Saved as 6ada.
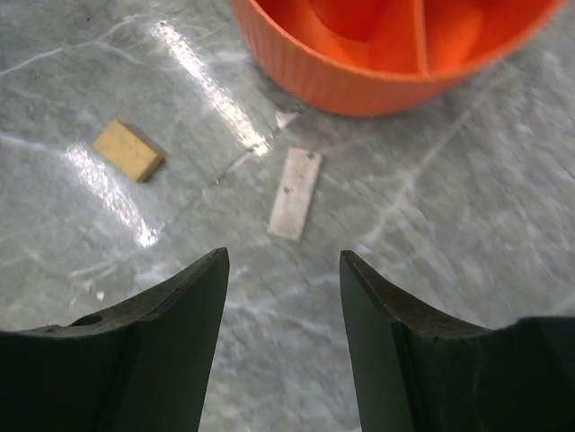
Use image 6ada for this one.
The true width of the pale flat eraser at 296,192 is two centimetres.
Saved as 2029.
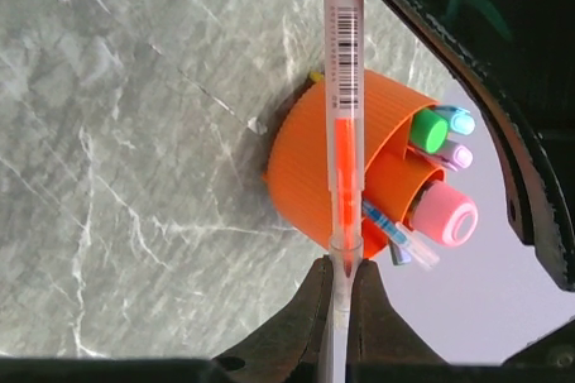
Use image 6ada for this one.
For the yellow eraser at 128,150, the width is two centimetres.
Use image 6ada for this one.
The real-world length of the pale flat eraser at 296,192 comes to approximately five centimetres.
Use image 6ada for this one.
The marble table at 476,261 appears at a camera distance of twenty-three centimetres.
